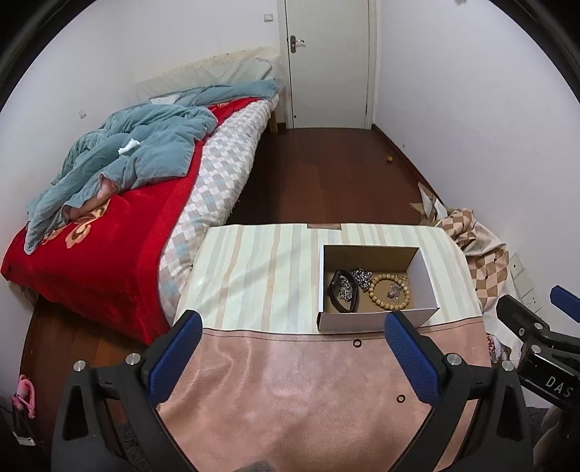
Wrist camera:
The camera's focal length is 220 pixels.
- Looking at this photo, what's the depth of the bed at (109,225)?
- Around 433 millimeters
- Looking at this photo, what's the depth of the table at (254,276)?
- Around 395 millimeters
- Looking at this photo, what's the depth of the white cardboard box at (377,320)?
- Around 281 millimeters
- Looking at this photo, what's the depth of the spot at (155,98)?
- Around 1533 millimeters
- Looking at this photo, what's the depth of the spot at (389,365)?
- Around 276 millimeters
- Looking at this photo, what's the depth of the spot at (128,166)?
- Around 553 millimeters
